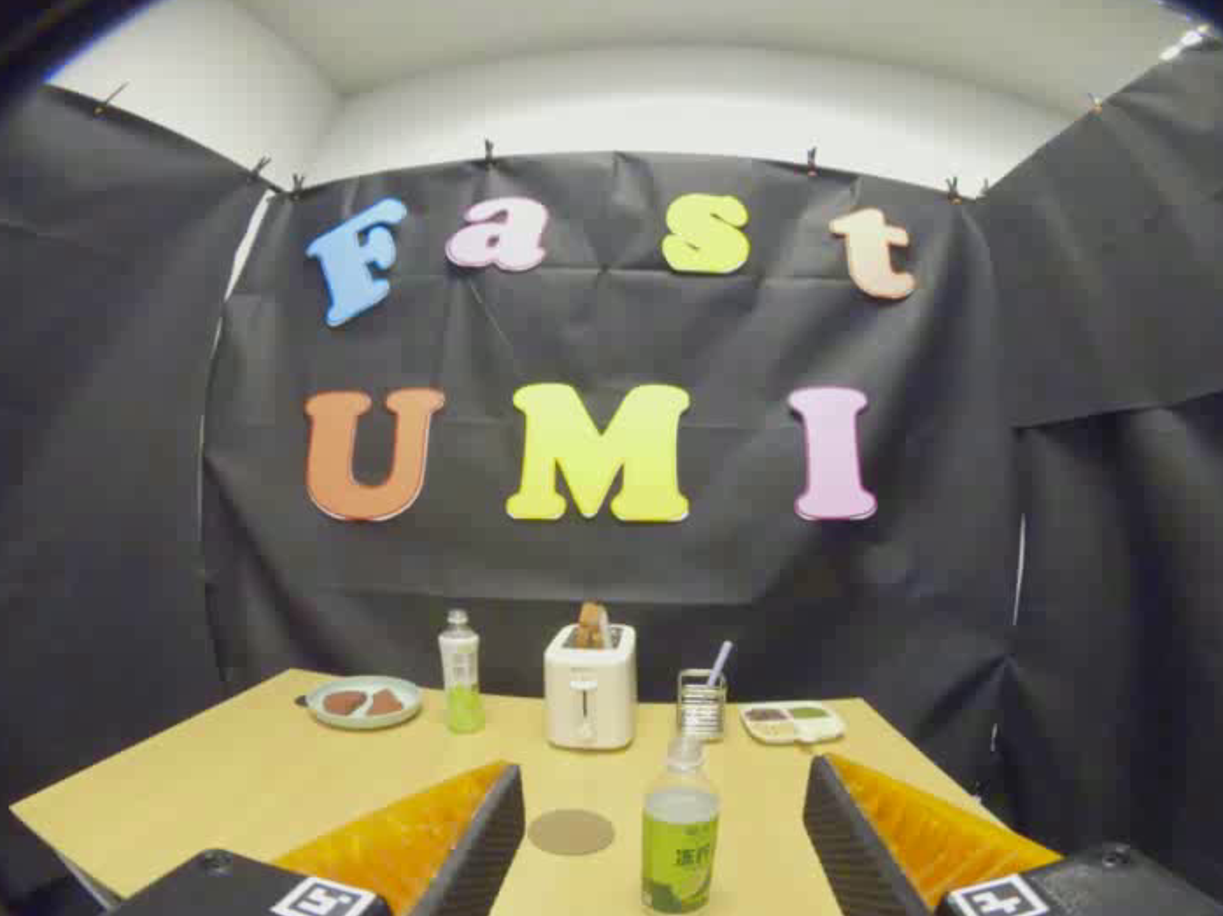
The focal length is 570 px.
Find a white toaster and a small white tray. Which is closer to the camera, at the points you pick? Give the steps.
White toaster: at (587, 687), depth ≈ 72.7 cm
Small white tray: at (792, 722), depth ≈ 81.1 cm
Depths: 72.7 < 81.1
Closer to the camera: white toaster
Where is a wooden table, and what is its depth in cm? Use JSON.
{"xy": [270, 773], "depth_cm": 51.2}
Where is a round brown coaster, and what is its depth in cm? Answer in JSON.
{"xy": [572, 831], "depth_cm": 51.9}
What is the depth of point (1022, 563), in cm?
102.9
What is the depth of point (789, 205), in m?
1.07
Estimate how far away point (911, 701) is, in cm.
104.6
